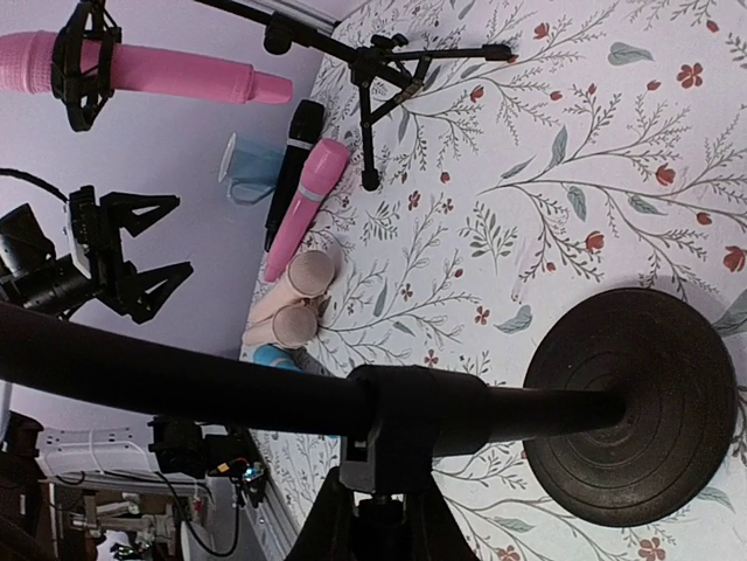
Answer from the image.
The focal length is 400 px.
[request] From the camera's view, if the gripper moved a little leftward, would the space between it and the pink microphone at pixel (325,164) get larger or smaller?
[reply] smaller
[request] Relative to the pink microphone, is a leftward gripper move in the camera view a move toward or away from it?
[reply] toward
